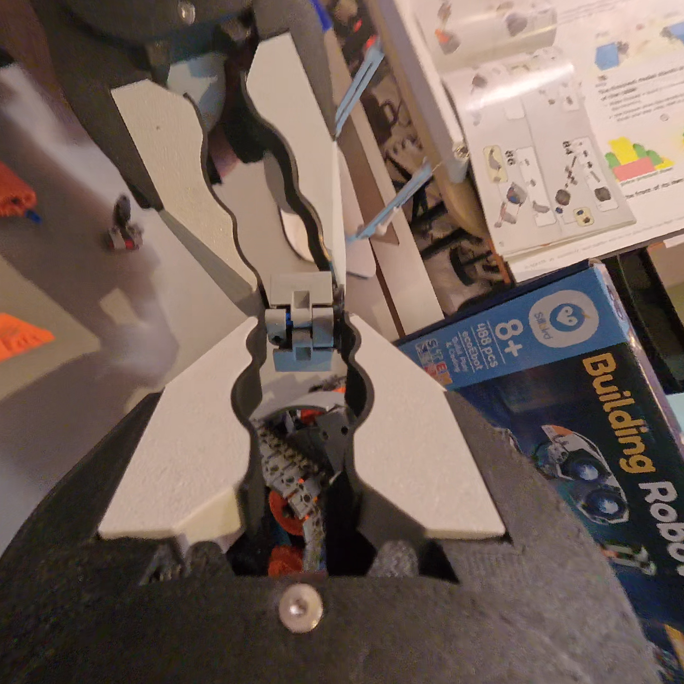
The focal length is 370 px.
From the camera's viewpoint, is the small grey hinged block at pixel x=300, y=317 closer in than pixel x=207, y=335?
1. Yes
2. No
1

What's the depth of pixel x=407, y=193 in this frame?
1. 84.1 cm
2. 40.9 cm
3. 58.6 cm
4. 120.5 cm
2

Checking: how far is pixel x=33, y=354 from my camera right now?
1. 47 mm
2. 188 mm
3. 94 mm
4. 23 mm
2

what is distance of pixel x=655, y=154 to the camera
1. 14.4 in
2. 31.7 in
1

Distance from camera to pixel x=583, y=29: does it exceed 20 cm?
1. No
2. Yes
2

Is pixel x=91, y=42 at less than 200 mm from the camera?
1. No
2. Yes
2

